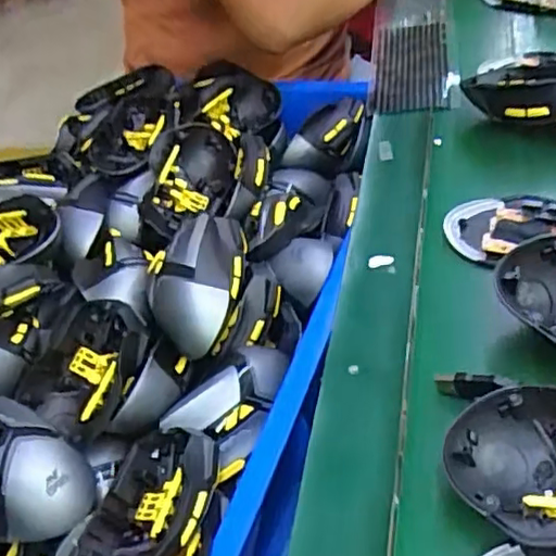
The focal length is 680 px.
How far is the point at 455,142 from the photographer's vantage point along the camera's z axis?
549 mm

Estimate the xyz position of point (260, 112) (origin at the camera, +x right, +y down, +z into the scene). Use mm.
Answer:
(-18, -174, 728)

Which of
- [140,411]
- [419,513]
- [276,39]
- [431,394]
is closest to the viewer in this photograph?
[419,513]

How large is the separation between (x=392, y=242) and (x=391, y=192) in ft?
0.200

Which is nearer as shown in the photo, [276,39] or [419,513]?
[419,513]

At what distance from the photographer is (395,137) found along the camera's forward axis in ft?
1.873

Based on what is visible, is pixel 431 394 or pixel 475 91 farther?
pixel 475 91

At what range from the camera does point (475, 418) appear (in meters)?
0.332

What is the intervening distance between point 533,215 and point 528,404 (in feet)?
0.549

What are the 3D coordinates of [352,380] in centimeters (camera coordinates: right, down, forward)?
(4.5, 6.2, 40.2)

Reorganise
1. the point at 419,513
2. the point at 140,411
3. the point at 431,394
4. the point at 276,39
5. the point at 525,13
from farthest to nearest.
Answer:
the point at 276,39 → the point at 525,13 → the point at 140,411 → the point at 431,394 → the point at 419,513

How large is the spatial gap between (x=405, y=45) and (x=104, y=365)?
0.422 m

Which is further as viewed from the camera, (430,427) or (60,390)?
(60,390)

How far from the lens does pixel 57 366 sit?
0.506 m

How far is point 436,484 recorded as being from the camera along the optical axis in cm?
34.3

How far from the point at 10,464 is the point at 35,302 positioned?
19.3 cm

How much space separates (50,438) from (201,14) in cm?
51.1

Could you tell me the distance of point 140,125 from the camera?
2.304 feet

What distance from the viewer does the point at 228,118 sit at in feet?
2.397

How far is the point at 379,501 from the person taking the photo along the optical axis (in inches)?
13.57

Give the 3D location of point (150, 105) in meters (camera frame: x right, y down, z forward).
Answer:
(-0.130, -0.176, 0.721)

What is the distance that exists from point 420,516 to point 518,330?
0.127m

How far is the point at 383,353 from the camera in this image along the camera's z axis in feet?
1.344
